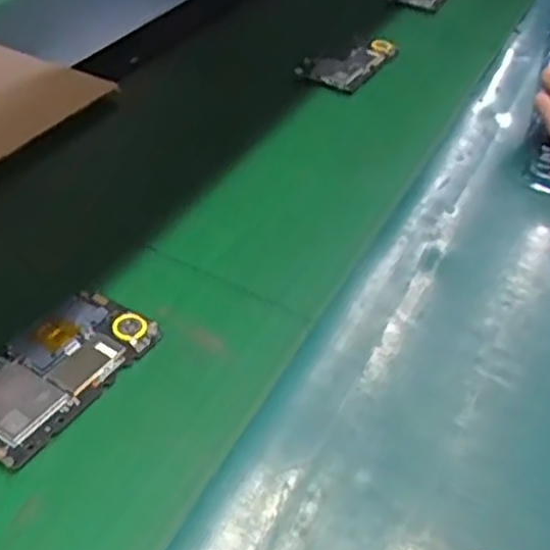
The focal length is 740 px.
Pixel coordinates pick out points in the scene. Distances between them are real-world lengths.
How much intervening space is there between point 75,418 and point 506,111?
49.5cm

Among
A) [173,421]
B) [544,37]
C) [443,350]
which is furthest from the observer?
[544,37]

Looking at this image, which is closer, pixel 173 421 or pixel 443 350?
pixel 173 421

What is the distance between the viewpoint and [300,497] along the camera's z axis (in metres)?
0.377

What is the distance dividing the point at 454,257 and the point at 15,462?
1.069ft

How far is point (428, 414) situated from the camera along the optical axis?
43.0 centimetres

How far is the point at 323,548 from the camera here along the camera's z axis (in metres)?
0.362

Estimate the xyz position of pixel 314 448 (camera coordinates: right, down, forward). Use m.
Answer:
(0.021, 0.093, 0.399)

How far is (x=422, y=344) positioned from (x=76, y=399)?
21.5cm

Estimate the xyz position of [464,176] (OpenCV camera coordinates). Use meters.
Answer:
(0.154, -0.081, 0.611)

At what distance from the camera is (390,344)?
1.522 ft

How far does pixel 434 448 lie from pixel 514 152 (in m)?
0.328

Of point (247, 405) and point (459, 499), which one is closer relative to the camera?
point (459, 499)

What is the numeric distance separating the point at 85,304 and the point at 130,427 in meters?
0.095

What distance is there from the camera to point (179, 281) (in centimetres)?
49.7

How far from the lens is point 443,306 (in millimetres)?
502

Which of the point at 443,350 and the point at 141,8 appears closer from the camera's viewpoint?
the point at 443,350

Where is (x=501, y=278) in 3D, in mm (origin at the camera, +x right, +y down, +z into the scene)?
(158, 2, 527)

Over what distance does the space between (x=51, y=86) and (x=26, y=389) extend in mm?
347

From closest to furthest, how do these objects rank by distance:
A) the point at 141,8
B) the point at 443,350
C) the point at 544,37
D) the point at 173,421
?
the point at 173,421
the point at 443,350
the point at 544,37
the point at 141,8

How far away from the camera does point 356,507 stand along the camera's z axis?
381mm

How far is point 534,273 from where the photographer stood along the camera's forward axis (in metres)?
0.530

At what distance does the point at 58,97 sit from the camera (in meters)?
0.642
